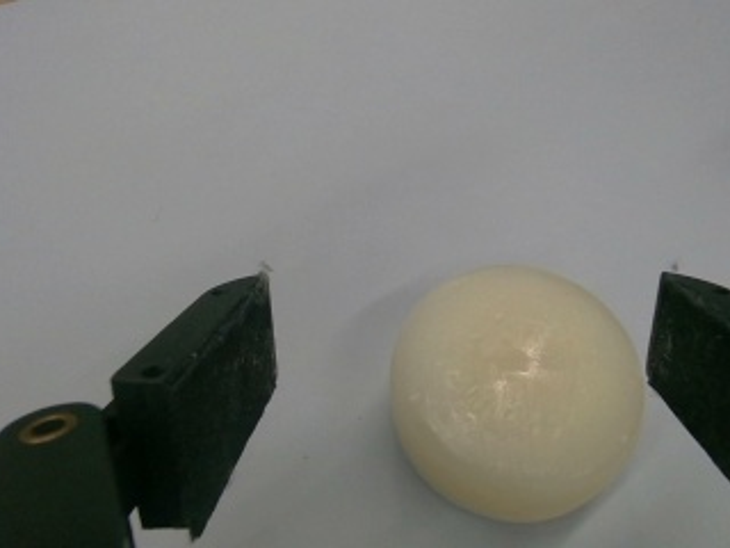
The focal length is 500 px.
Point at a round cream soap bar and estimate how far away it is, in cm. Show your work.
Location: (518, 389)
Opposite edges: (391, 393), (644, 393)
Apparent span = 644 - 391 = 253 px
Real span ~ 6.4 cm
Distance from the camera = focal length * real span / apparent span = 500 * 6.4 / 253 = 12.6 cm
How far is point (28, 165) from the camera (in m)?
0.205
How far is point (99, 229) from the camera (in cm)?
18.8
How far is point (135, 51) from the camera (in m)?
0.250
